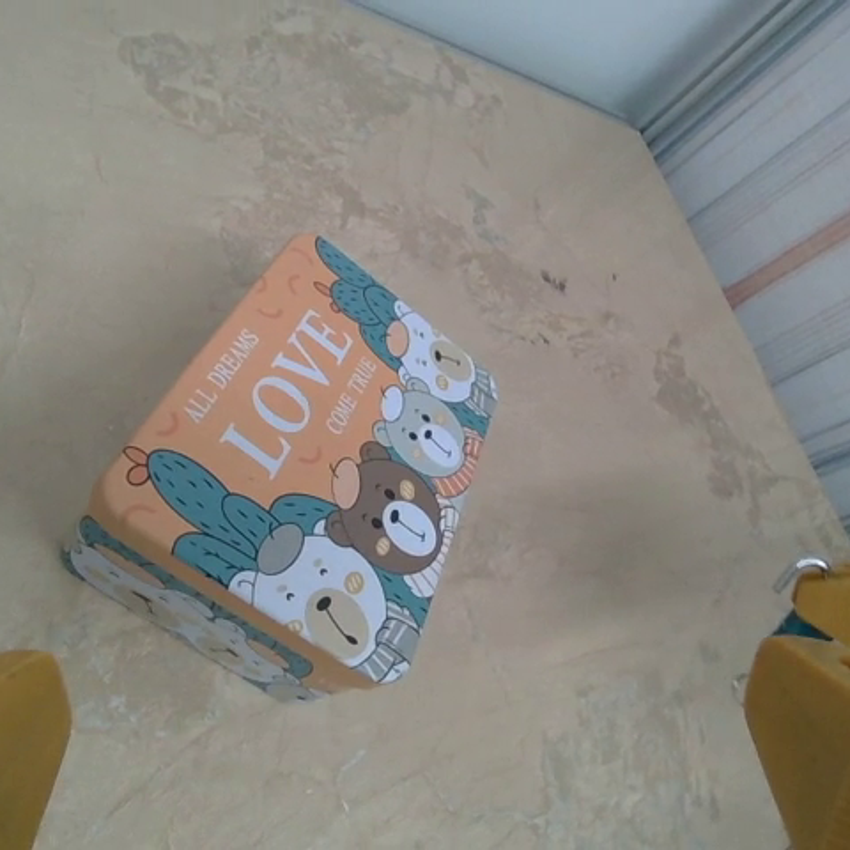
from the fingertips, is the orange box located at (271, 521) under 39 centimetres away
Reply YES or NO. YES
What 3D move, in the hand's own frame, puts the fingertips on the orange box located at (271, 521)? 4.6 centimetres left, 7.0 centimetres down, 13.8 centimetres forward
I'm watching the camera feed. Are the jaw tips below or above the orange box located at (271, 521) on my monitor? below
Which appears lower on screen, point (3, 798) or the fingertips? point (3, 798)
